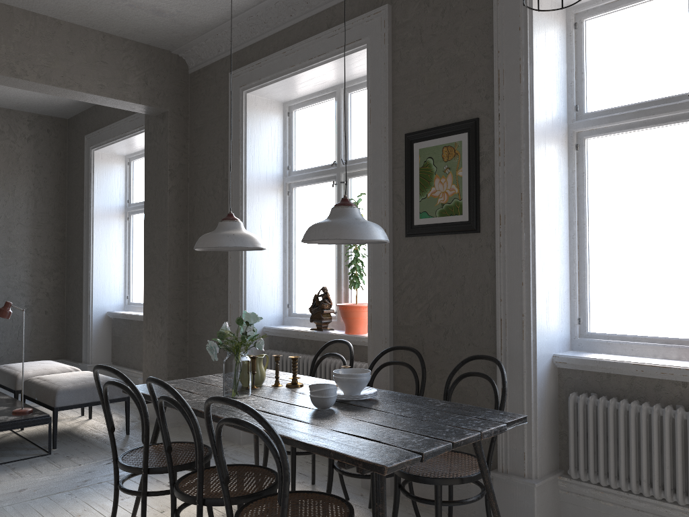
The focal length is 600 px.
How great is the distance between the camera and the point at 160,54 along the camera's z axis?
520 centimetres

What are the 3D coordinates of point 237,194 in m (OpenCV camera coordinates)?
(-1.06, -0.51, 4.76)

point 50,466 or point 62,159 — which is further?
point 62,159

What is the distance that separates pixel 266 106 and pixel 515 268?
2778 mm

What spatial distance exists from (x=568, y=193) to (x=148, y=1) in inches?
128

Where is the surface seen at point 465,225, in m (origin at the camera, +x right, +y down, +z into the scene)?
(0.52, -0.18, 3.23)

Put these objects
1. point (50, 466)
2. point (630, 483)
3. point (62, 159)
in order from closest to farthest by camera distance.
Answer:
point (630, 483) → point (50, 466) → point (62, 159)

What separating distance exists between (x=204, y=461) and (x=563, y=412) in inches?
71.1

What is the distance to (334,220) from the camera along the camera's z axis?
2454 millimetres

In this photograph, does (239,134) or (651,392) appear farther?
(239,134)

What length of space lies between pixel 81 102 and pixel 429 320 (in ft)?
17.8

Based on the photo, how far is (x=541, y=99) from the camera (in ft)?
9.95

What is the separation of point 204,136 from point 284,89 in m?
0.99

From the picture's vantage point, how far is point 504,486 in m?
2.99

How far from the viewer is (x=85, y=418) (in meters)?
5.52

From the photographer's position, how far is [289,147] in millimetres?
4986

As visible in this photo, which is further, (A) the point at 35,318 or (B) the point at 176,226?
(A) the point at 35,318

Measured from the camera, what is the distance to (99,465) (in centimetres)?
416

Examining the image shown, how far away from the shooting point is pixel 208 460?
288cm

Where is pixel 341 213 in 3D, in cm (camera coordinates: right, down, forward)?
(-12, -19, 250)

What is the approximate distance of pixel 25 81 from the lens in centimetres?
447

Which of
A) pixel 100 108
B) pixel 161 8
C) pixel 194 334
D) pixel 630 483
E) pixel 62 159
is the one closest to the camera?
pixel 630 483

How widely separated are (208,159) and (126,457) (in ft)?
9.43
